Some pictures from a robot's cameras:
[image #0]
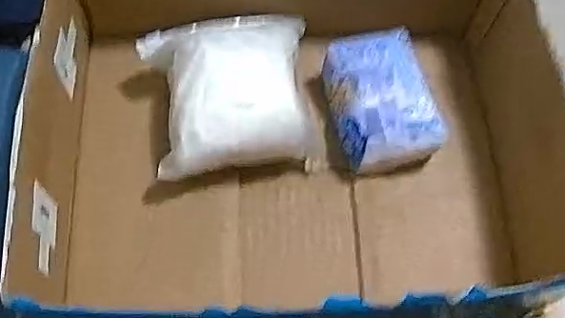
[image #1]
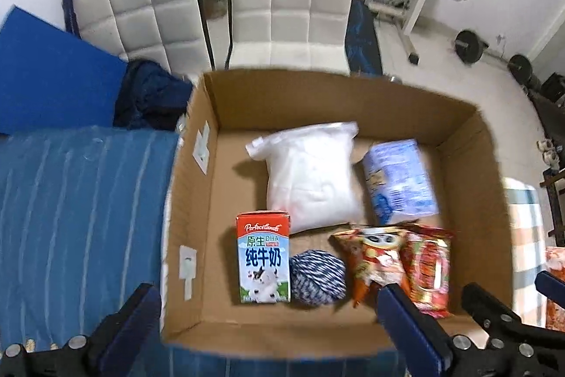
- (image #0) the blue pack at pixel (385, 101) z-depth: 428 mm
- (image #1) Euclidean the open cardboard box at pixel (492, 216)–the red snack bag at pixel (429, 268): 103 mm
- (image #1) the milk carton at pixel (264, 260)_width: 52 mm
